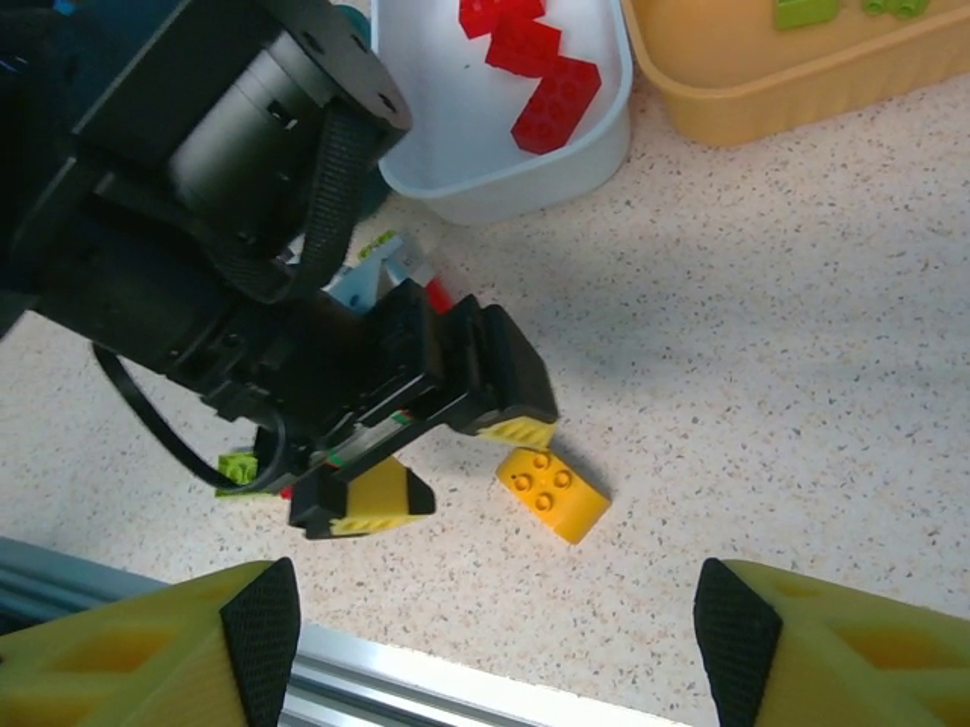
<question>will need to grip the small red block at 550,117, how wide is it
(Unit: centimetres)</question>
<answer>Looks like 3.5 cm.</answer>
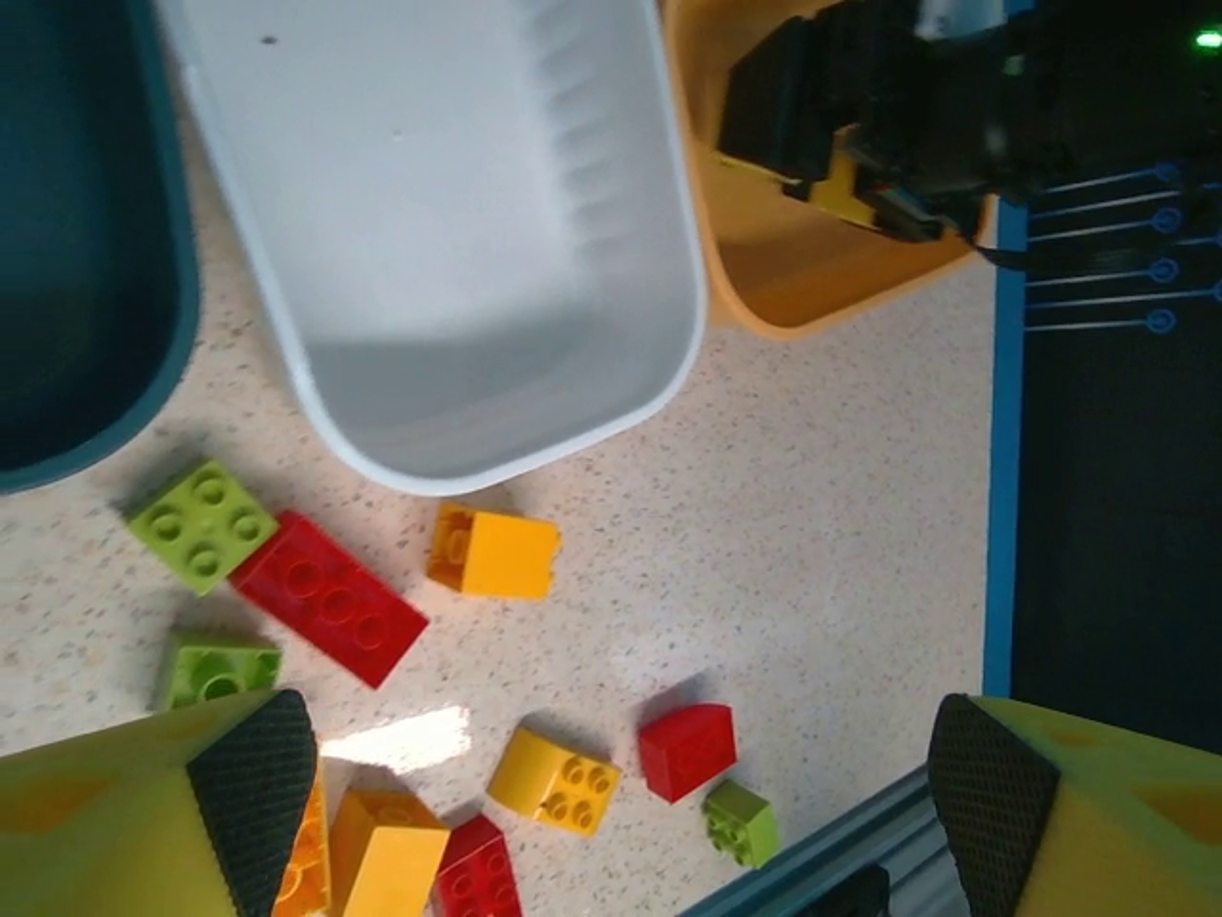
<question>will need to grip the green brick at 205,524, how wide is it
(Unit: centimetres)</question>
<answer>Looks like 3.1 cm.</answer>
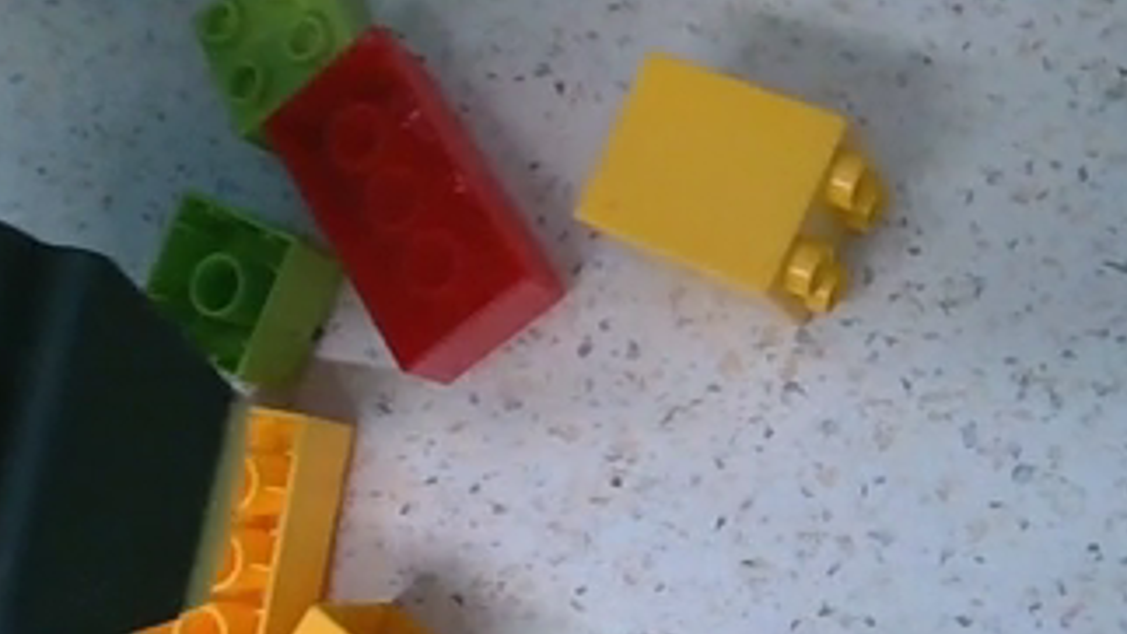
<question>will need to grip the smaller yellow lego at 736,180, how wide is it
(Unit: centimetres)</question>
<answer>Looks like 3.1 cm.</answer>
